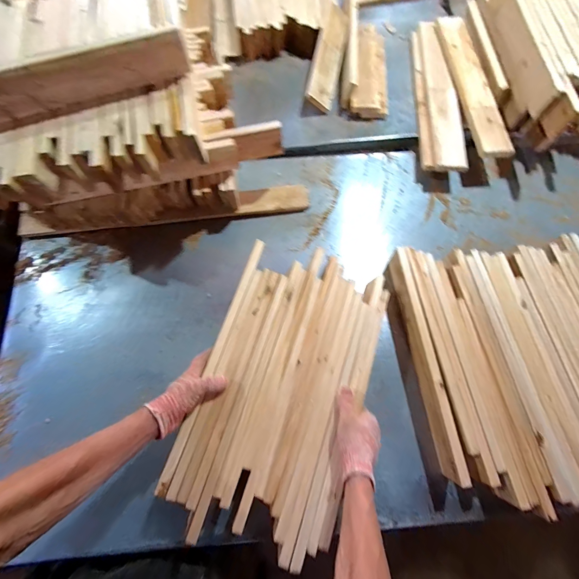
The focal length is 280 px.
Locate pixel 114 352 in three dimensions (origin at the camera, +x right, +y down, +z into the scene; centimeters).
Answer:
(-40.9, 14.7, 65.5)

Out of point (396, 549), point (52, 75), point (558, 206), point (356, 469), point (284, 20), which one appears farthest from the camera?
point (396, 549)

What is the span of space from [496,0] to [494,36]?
0.098m

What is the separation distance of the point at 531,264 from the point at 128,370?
95.4cm

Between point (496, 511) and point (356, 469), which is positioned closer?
point (356, 469)

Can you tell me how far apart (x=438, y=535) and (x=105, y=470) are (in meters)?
1.372

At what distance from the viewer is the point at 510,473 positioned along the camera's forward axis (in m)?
0.519

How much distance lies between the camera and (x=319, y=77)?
0.825m

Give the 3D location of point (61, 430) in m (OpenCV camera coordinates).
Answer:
(-0.495, 0.306, 0.607)

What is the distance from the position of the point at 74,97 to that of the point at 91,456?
25.08 inches

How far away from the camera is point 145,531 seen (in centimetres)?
55.4

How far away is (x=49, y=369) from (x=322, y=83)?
104.2cm

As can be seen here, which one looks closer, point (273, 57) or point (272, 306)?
point (272, 306)

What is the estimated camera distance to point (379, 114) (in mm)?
826

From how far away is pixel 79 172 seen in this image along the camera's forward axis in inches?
20.97

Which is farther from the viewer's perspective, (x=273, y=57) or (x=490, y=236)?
(x=273, y=57)

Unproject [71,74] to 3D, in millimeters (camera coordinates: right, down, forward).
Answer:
(-391, -384, 500)

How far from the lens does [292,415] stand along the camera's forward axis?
1.772 feet

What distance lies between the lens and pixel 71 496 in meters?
0.368

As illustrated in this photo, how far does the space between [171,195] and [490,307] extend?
783mm

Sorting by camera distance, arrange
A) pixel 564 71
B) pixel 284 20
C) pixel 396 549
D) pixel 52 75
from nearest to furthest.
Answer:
pixel 52 75, pixel 564 71, pixel 284 20, pixel 396 549

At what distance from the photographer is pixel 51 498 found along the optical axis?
0.349 metres

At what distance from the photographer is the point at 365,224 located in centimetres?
77.6
